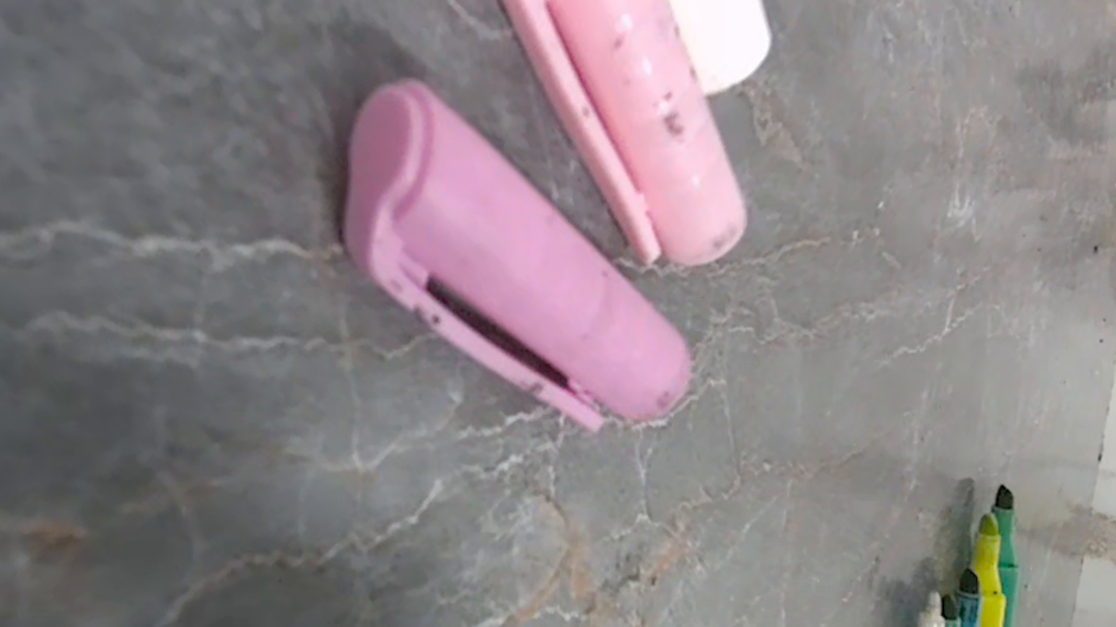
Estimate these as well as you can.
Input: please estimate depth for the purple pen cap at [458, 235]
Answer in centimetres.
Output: around 9.0 cm
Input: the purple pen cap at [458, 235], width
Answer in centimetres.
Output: around 1.7 cm
